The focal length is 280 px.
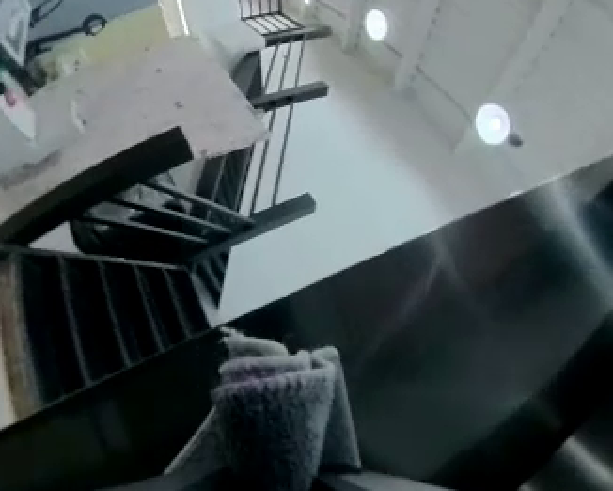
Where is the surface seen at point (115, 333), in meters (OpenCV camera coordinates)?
(-1.121, 0.476, 1.375)

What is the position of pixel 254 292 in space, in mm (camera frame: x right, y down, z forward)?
(-595, 531, 3191)

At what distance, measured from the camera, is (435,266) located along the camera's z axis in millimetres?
220

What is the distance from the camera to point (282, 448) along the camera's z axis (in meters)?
0.070

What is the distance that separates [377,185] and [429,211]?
829 mm

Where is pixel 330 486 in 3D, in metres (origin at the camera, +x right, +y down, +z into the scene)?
(0.010, 0.075, 0.068)

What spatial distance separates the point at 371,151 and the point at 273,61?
1950 millimetres

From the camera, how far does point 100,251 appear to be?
214.8cm

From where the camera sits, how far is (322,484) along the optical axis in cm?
7.1

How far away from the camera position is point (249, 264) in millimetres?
3319

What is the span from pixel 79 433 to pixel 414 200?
4279 mm

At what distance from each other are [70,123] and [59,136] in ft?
0.373

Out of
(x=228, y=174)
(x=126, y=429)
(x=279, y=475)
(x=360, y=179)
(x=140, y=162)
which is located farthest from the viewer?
(x=360, y=179)

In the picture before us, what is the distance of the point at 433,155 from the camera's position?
14.572 feet

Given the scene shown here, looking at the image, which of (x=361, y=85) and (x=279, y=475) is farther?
(x=361, y=85)

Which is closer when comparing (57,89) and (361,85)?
(57,89)

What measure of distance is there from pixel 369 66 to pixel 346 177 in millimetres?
2951

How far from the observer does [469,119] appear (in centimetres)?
417.7

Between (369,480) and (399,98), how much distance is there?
5742 millimetres

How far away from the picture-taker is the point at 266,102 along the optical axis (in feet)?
10.400

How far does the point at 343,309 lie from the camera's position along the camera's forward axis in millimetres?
196

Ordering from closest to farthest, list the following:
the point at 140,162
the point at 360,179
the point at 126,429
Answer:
the point at 126,429 < the point at 140,162 < the point at 360,179

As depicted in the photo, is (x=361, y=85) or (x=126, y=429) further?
(x=361, y=85)
